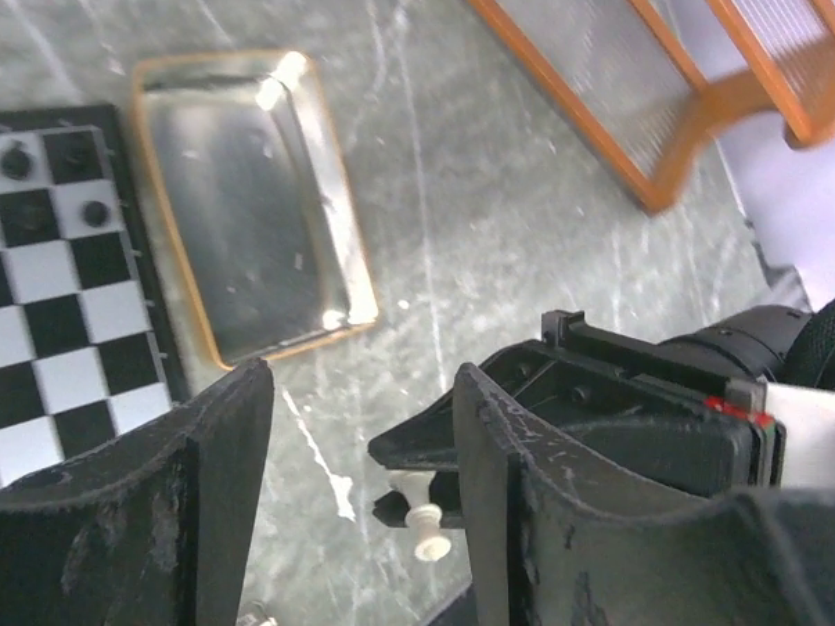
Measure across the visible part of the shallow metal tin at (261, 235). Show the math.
Actual span ≈ 21.0 cm
Opposite edges: (218, 55), (289, 353)
Span in pixels = √((289 − 218)² + (353 − 55)²) = 306 px
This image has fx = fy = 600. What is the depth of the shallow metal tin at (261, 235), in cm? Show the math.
Depth = focal length × actual span ÷ span in pixels = 600 × 21.0 ÷ 306 = 41.2 cm
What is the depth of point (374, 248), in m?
0.47
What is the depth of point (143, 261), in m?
0.37
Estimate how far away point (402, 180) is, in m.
0.48
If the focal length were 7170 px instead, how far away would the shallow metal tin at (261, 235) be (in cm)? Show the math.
Depth = focal length × actual span ÷ span in pixels = 7170 × 21.0 ÷ 306 = 492.1 cm
